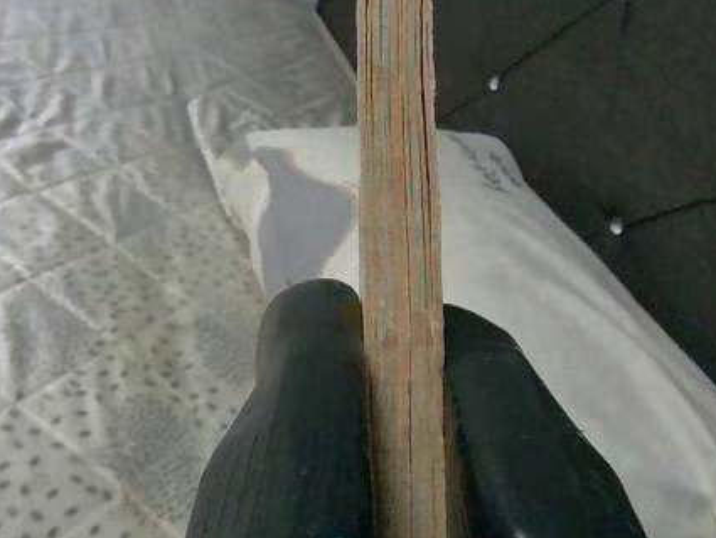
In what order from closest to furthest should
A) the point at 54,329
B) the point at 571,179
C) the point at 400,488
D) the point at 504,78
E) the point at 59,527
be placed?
the point at 400,488
the point at 59,527
the point at 54,329
the point at 571,179
the point at 504,78

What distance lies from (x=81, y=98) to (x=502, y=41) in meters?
0.534

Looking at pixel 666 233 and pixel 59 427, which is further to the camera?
pixel 666 233

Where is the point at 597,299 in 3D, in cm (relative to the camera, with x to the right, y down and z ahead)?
(18.8, 2.4, 54.3)

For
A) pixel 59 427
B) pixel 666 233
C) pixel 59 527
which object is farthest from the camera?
pixel 666 233

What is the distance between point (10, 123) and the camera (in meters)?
0.752

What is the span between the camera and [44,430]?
482 mm

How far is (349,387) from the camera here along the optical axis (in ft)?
0.228

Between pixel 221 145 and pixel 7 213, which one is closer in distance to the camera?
pixel 7 213

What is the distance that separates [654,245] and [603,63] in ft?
0.684

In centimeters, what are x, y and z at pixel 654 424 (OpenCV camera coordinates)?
(20.2, 10.6, 46.9)

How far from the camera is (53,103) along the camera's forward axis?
32.02 inches

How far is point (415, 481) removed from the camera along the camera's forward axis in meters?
0.069

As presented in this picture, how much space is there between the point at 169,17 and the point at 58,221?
0.604 m

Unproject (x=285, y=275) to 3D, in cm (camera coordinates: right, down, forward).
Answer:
(-6.4, 0.6, 60.3)

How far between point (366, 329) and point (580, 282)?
0.506 metres

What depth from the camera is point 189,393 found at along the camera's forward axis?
0.561 meters

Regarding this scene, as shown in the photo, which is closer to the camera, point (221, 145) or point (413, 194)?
point (413, 194)

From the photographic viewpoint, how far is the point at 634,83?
2.256 ft

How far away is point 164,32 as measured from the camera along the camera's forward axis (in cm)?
108.2

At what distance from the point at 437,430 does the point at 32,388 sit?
50.8 cm

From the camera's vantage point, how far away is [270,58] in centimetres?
115.6

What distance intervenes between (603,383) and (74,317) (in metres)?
0.424
